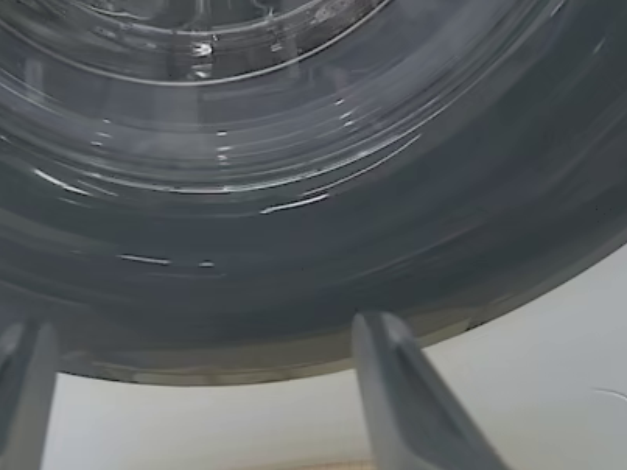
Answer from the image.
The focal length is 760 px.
What is the depth value of the spot at (445, 223)? ~0.345 m
Estimate the distance from the camera to the spot at (582, 332). ~0.451 m
What's the distance to the spot at (128, 420) from the camera position? ~0.429 m
I need the actual distance from the spot at (445, 223) to the spot at (128, 420), not the on-screen one. ~0.214 m
what is distance of the spot at (268, 307) to the camera ~0.350 m
Taking depth into account, what's the distance between the spot at (582, 332) and the spot at (525, 246)? ~0.126 m
I'd like to know the distance between the spot at (83, 361) and the spot at (41, 7). ~0.165 m
Say the depth of the spot at (525, 246). ~0.350 m
